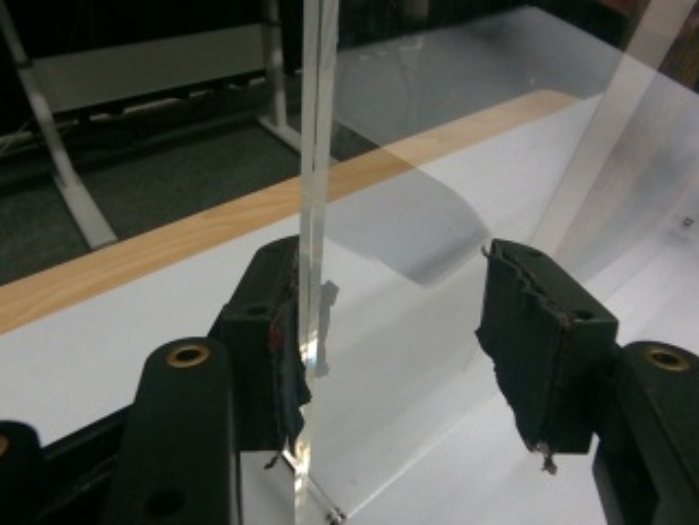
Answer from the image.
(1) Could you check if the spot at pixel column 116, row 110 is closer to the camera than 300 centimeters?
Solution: Yes
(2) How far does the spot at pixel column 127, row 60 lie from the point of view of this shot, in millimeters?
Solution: Around 1489 millimeters.
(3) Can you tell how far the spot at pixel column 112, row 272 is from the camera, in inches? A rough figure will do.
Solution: I'd say 12 inches.
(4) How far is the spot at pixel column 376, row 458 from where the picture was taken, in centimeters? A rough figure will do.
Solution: Somewhere near 20 centimeters.
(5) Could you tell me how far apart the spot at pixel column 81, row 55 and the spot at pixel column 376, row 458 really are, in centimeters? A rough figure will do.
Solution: roughly 159 centimeters
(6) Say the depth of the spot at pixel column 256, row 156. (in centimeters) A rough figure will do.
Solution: The spot at pixel column 256, row 156 sits about 171 centimeters away.
